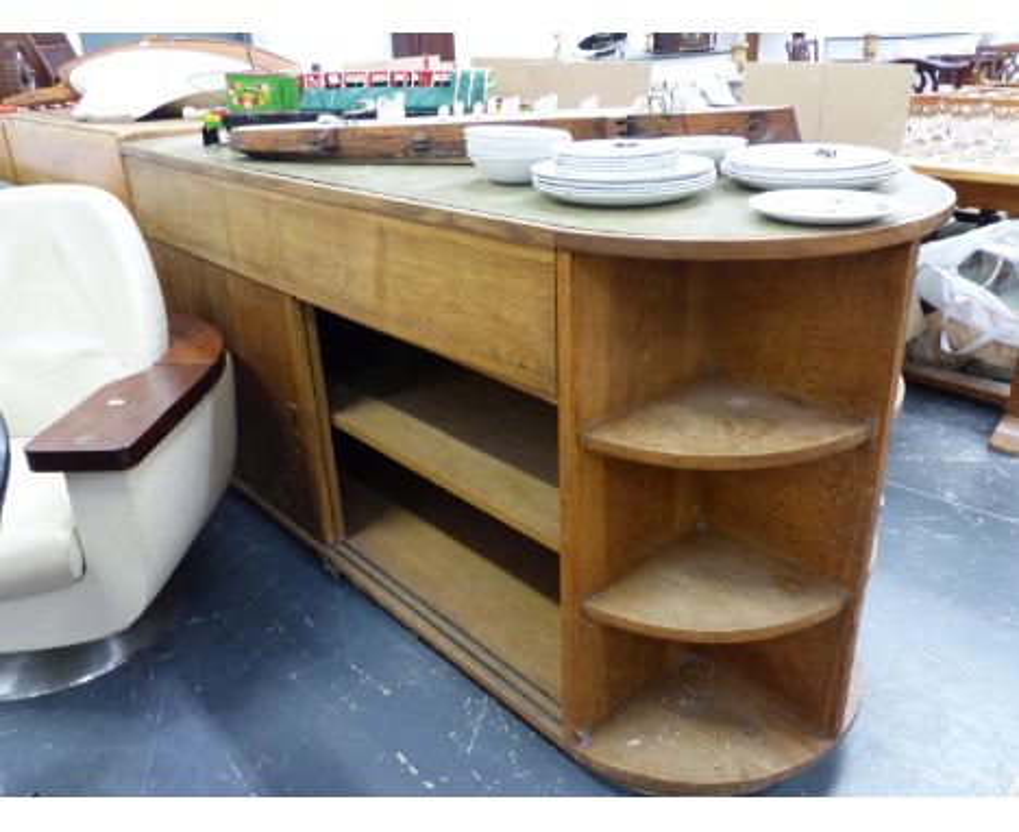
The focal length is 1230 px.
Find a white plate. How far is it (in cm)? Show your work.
Position in the image: (619, 194)
Edge pixels: (538, 190), (710, 186)
Size in the image = √((710 - 538)² + (190 - 186)²) = 172 px
Actual size ≈ 25.7 cm
Depth = focal length × actual size / size in the image = 1230 × 25.7 / 172 = 183.8 cm
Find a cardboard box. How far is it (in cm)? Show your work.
Position in the image: (837, 99)
Edge pixels: (743, 81), (906, 112)
Size in the image = √((906 - 743)² + (112 - 81)²) = 166 px
Actual size ≈ 44.6 cm
Depth = focal length × actual size / size in the image = 1230 × 44.6 / 166 = 330.5 cm
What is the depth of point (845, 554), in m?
2.00
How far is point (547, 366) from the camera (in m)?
1.83
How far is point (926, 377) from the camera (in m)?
3.47
